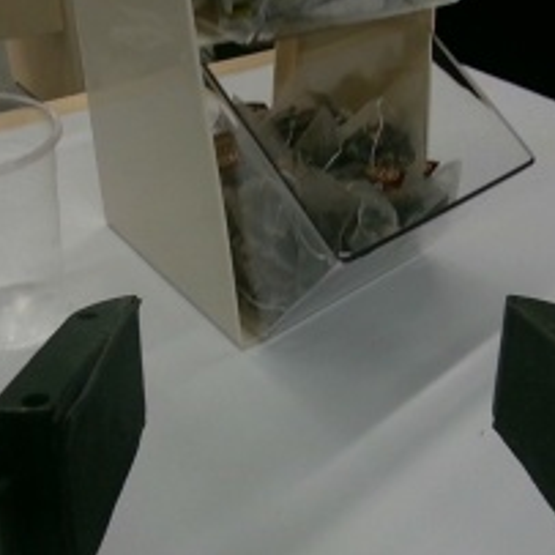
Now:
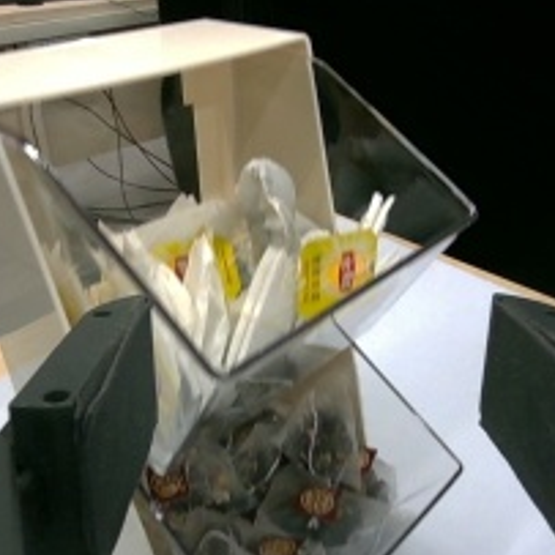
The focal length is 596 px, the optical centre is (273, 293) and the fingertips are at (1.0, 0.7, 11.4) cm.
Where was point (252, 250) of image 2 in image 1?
out of view
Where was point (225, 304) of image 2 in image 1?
out of view
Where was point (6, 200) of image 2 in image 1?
out of view
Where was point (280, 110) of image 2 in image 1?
out of view
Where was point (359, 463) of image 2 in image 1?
[422, 169]
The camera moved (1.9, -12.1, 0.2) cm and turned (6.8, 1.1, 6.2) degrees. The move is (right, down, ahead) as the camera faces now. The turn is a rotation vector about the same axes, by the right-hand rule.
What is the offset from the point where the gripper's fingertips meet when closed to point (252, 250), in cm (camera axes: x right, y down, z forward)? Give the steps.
In image 1: out of view, so can't triangulate
Depth ≈ 20.9 cm
Right of the camera = (x - centre x) * depth / focal length = (252 - 273) * 20.9 / 596 = -0.7 cm
Down from the camera = (y - centre y) * depth / focal length = (250 - 293) * 20.9 / 596 = -1.5 cm
From the fingertips = (right, down, depth) - fingertips = (-0.7, -1.5, 20.9) - (1.0, 0.7, 11.4) = (-1.7, -2.2, 9.5) cm
If I closed now, would that point be between the fingertips? no
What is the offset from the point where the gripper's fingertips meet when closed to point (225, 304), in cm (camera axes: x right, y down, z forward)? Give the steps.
In image 1: out of view, so can't triangulate
Depth ≈ 18.5 cm
Right of the camera = (x - centre x) * depth / focal length = (225 - 273) * 18.5 / 596 = -1.5 cm
Down from the camera = (y - centre y) * depth / focal length = (304 - 293) * 18.5 / 596 = 0.3 cm
From the fingertips = (right, down, depth) - fingertips = (-1.5, 0.3, 18.5) - (1.0, 0.7, 11.4) = (-2.5, -0.4, 7.1) cm
If I closed now, would that point be between the fingertips? no
